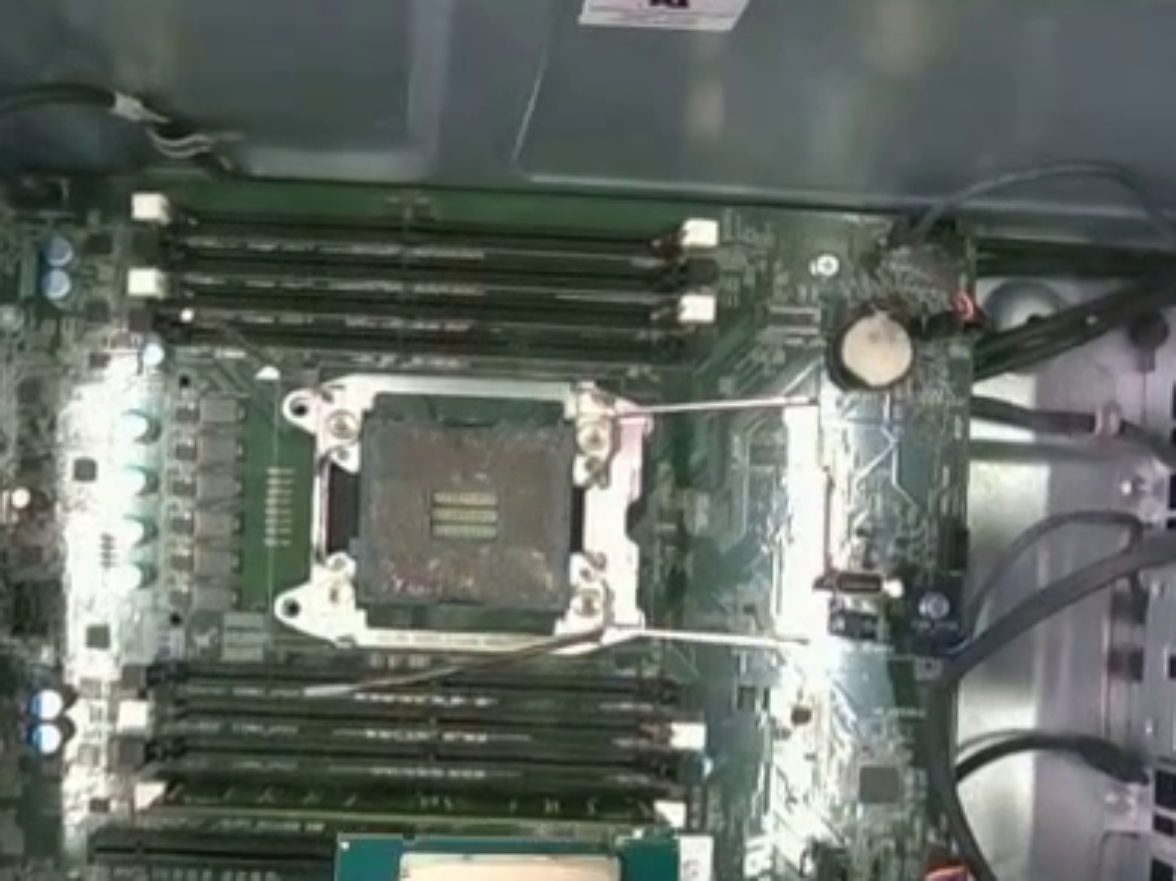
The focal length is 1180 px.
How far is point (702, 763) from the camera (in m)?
0.32
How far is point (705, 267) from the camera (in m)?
0.32
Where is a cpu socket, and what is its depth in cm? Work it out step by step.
Position in the image: (476, 497)
Edge pixels: (316, 507), (626, 521)
Size in the image = sqrt((626 - 316)**2 + (521 - 507)**2) = 310 px
Real size ~ 8.6 cm
Depth = focal length * real size / size in the image = 1180 * 8.6 / 310 = 32.7 cm
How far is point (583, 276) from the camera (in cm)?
33.0
